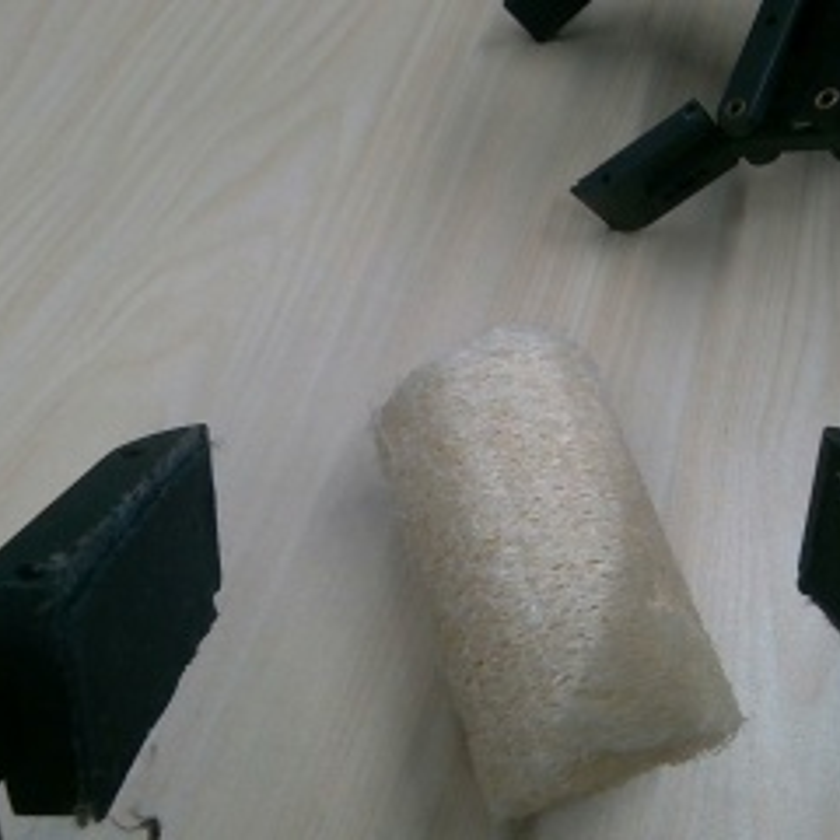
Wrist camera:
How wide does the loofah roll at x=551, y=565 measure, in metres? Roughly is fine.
0.04
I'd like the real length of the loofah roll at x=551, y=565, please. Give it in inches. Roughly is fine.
3
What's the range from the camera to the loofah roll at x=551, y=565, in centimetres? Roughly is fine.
13
